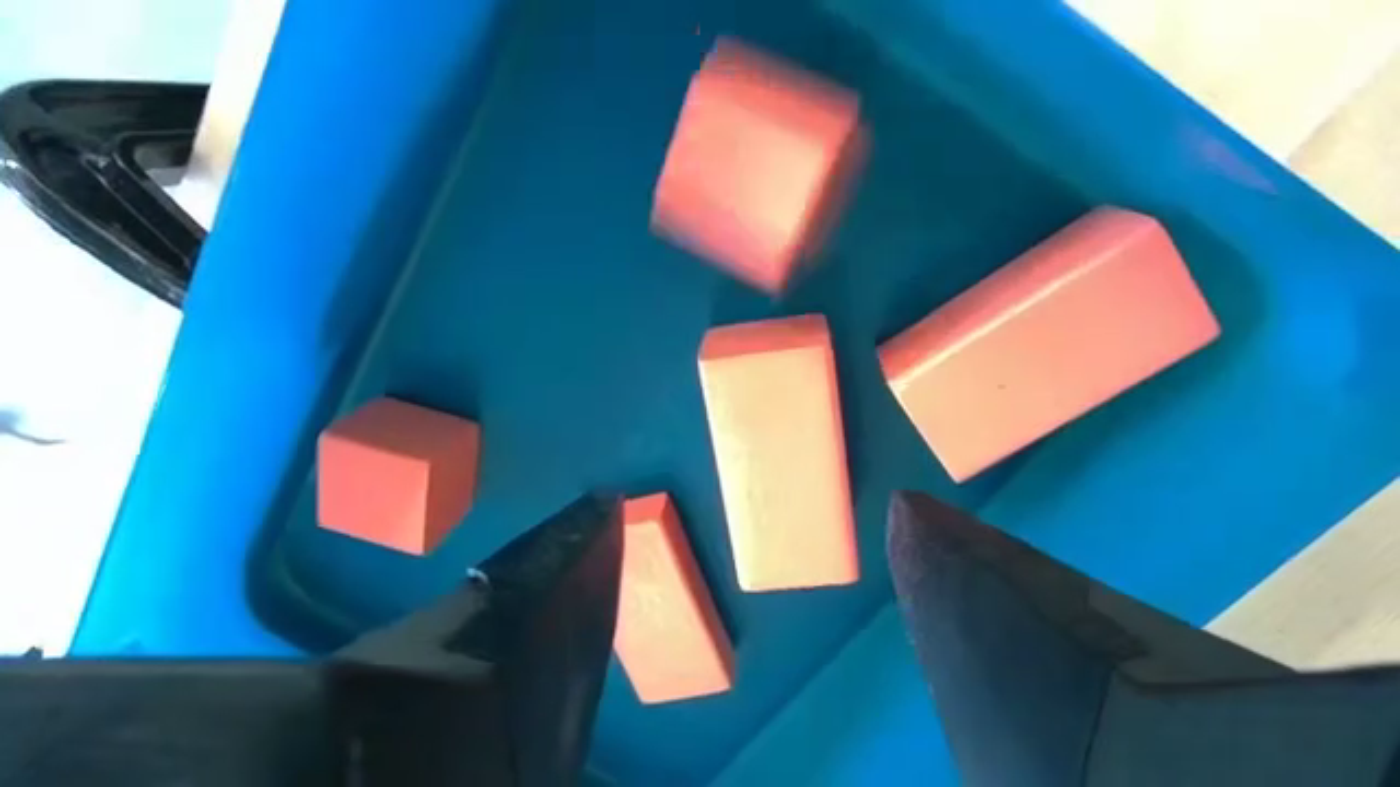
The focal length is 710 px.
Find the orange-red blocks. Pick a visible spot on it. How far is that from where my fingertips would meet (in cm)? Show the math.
Where the fingertips would meet: at (770, 524), depth ≈ 11.0 cm
Orange-red blocks: at (771, 451), depth ≈ 16.0 cm
Forward = object depth - fingertip depth = 16.0 - 11.0 = 5.0 cm
Right of the fingertips ≈ 0.5 cm
Down from the fingertips ≈ -0.8 cm
Straight-line distance = √(forward² + right² + down²) = √(5.0² + 0.5² + (-0.8)²) = 5.1 cm
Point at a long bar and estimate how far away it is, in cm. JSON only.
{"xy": [1048, 337], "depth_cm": 14.5}
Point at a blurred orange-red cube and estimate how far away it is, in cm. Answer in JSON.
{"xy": [755, 158], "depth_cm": 13.7}
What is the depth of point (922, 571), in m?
0.09
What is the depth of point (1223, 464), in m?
0.14
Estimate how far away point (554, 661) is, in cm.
7.1
